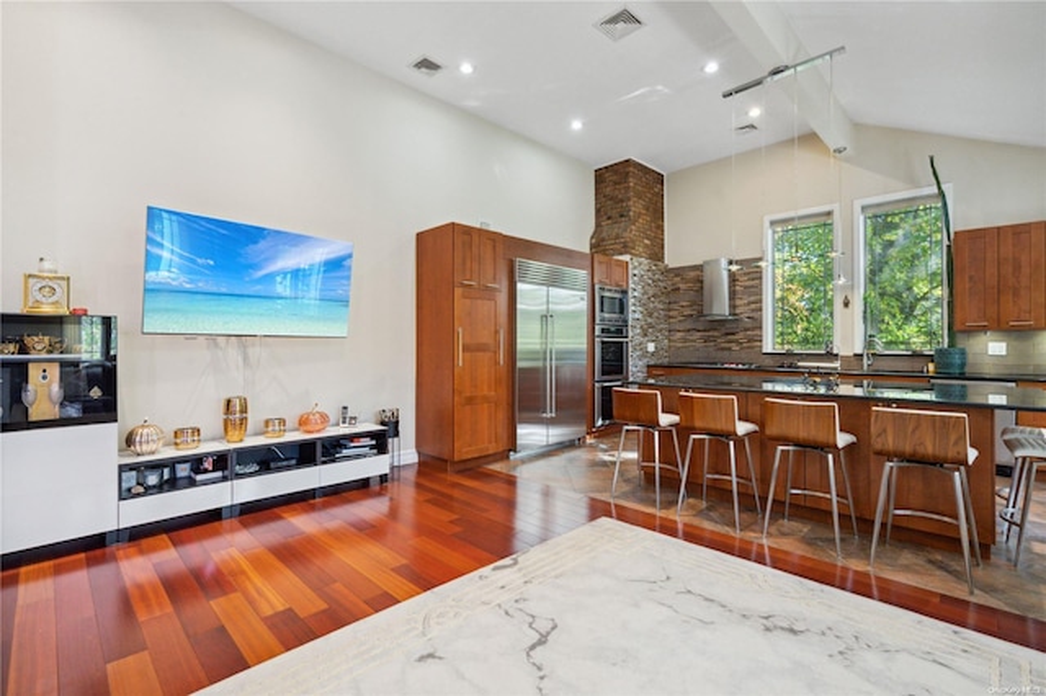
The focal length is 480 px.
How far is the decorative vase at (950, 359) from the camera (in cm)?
479.3
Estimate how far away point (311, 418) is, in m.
3.971
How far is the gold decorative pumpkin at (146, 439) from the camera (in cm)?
314.8
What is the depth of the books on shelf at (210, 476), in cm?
333.4
